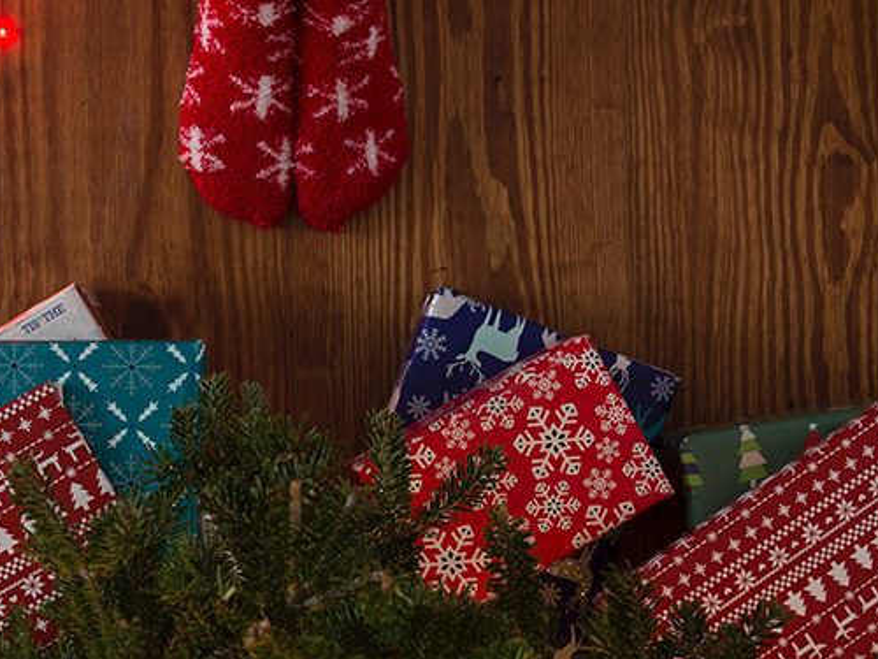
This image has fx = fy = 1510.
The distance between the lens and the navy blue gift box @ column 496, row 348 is 50.8 in.
